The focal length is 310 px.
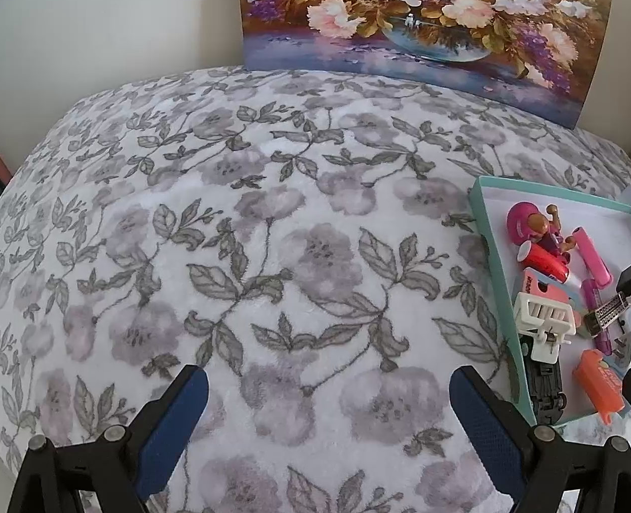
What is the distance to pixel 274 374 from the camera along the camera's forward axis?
0.684 ft

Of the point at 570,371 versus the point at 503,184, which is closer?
the point at 570,371

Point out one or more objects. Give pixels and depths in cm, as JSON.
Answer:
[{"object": "tray", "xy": [489, 229], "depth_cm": 23.3}]

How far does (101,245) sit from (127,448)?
29.6 centimetres

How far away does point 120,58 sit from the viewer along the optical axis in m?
0.496

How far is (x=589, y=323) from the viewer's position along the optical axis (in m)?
0.186

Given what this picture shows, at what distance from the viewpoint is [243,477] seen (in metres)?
0.168

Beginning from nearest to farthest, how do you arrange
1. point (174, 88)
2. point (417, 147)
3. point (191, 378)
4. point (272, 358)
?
point (191, 378)
point (272, 358)
point (417, 147)
point (174, 88)

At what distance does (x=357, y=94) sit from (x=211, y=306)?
0.343 meters

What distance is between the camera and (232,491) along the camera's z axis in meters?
0.162

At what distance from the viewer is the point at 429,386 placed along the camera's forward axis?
197 millimetres

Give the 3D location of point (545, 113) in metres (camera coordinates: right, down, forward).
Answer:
(0.387, -0.258, 0.379)

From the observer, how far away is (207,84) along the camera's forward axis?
1.477ft

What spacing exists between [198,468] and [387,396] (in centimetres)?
14.7

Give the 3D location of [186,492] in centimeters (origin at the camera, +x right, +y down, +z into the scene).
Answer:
(-9.6, 16.6, 16.0)

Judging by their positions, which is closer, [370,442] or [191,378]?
[191,378]

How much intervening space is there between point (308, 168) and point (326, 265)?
0.116 meters

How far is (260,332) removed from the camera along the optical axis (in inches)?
8.89
